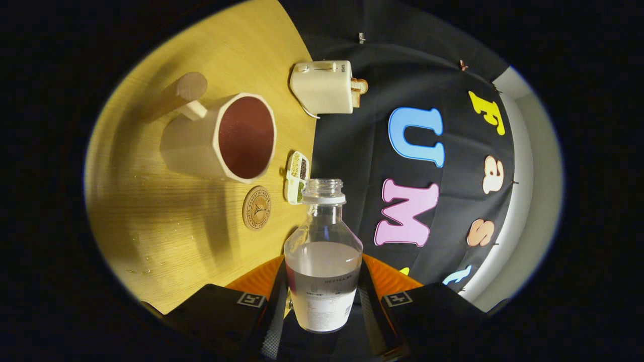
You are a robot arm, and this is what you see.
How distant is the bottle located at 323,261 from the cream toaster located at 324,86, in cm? about 41.4 cm
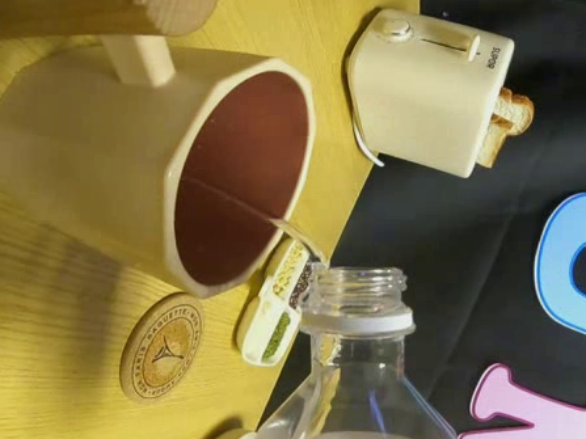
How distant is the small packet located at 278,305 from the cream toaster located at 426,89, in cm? about 28.2 cm
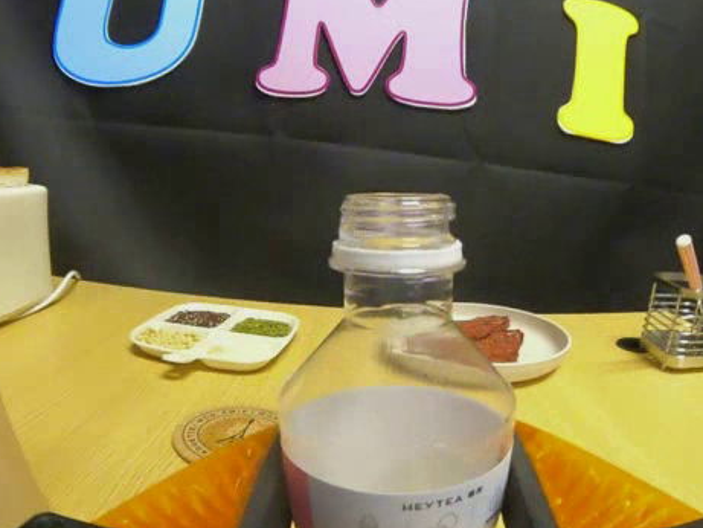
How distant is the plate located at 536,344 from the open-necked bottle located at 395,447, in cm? about 45.0 cm
